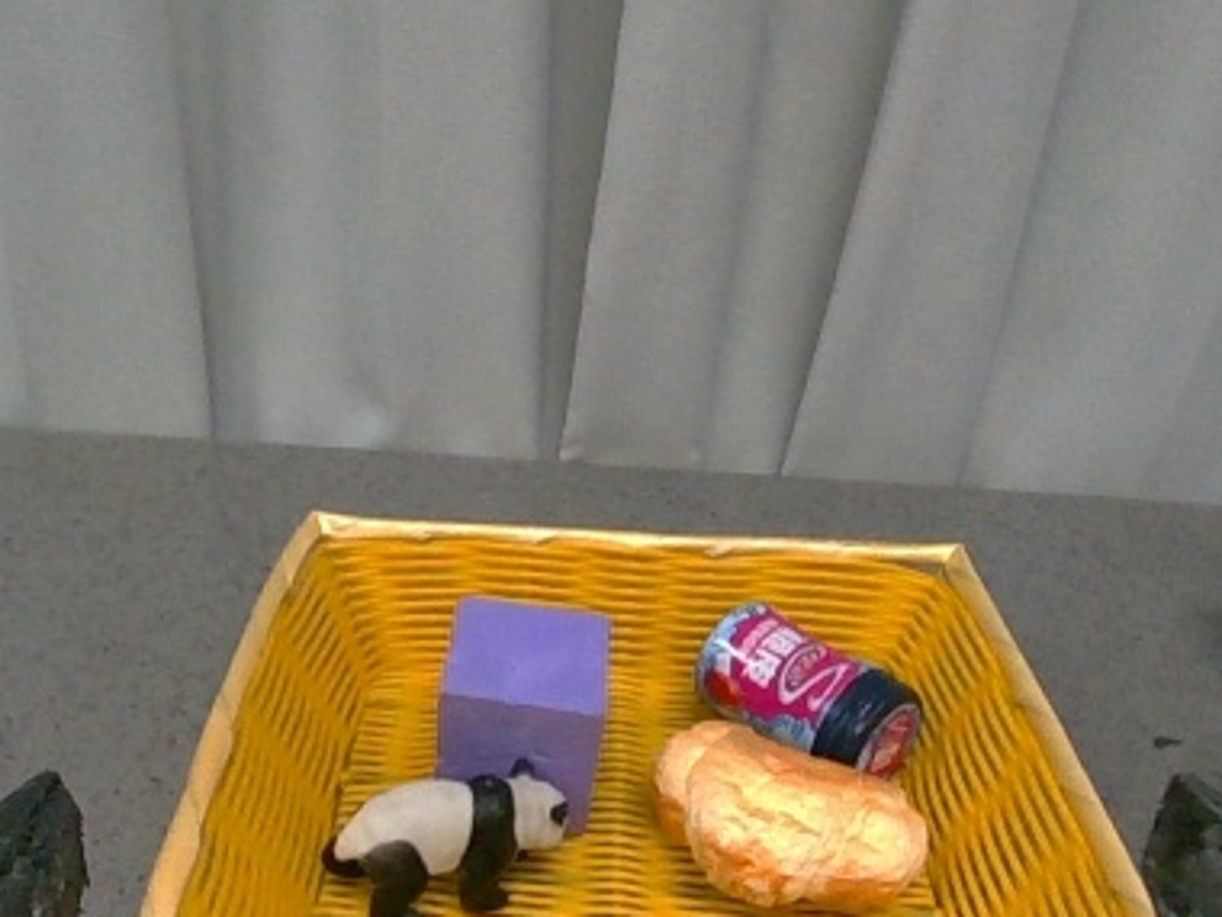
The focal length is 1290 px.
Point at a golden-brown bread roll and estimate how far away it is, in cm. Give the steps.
Location: (783, 828)
Opposite edges: (656, 780), (915, 878)
Size in the image = sqrt((915 - 656)^2 + (878 - 780)^2) = 277 px
Actual size ≈ 9.2 cm
Distance = focal length * actual size / size in the image = 1290 * 9.2 / 277 = 42.8 cm
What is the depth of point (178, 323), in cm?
69.5
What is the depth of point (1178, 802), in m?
0.10
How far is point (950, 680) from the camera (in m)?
0.51
